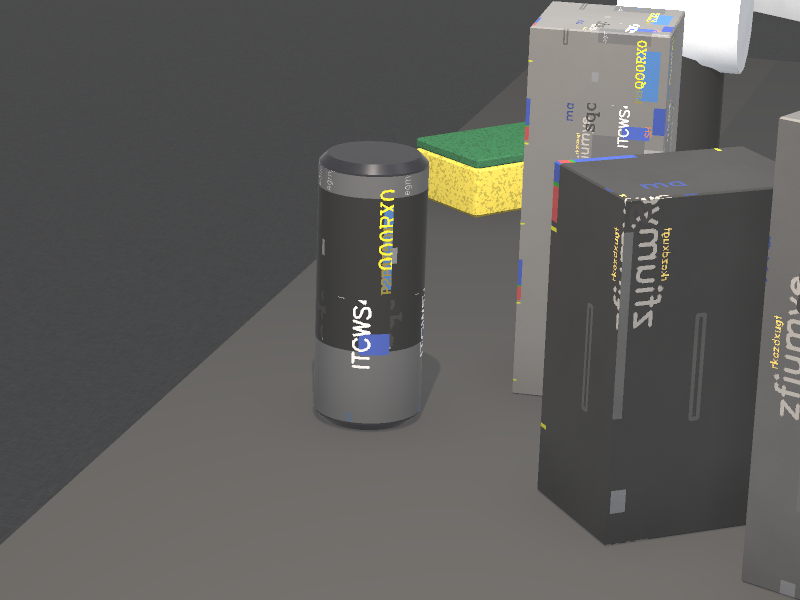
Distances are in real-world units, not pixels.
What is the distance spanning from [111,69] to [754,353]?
12.459 feet

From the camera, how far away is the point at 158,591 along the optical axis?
1.00 m

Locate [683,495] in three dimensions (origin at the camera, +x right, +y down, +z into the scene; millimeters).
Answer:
(125, 86, 1070)

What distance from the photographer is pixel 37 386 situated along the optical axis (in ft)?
9.97

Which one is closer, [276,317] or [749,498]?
[749,498]

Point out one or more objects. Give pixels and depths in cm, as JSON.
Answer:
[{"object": "box", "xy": [654, 340], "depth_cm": 103.9}]

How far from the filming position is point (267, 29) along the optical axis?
517.4cm

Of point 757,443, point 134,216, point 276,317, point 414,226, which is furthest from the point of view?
point 134,216

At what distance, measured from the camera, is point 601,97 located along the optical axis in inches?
46.71

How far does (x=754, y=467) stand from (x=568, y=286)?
120 mm

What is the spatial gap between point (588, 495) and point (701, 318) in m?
0.10

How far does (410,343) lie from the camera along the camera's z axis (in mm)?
1179

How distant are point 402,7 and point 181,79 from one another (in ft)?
2.95

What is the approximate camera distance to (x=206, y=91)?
460.6 cm

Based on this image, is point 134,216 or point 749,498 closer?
point 749,498

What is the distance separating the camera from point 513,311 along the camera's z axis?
1.37 m

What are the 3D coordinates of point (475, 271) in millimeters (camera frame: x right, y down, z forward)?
(45, -17, 1442)

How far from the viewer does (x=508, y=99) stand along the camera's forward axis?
73.67 inches
